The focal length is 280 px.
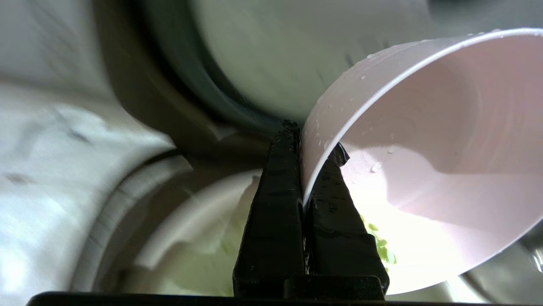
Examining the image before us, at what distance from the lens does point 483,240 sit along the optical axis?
0.157 metres

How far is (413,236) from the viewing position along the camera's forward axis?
0.558 feet

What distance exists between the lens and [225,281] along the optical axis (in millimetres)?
274

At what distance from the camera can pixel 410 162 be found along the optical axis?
171mm

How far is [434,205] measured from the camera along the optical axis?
172 millimetres

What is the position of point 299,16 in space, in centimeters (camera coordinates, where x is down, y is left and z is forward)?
(-16.8, -3.0, 32.7)

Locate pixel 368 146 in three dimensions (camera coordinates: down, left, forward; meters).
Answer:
(-0.007, -0.058, 0.169)

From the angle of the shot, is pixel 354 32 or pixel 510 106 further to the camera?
pixel 354 32

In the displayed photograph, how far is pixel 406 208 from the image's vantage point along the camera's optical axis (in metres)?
0.177

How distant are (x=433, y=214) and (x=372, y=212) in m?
0.036

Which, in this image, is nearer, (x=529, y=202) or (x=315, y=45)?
(x=529, y=202)

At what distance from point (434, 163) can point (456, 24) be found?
325 mm

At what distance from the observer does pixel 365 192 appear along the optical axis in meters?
0.181

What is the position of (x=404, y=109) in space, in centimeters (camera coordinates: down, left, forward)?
(-2.7, -7.2, 15.4)

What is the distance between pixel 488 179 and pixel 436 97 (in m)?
0.058

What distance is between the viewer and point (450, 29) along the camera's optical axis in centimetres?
38.5

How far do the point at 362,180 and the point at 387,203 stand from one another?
0.90 inches

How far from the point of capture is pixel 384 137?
166mm

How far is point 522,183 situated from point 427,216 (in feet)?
0.164

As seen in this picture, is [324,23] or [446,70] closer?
[446,70]

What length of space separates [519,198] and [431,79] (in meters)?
0.081
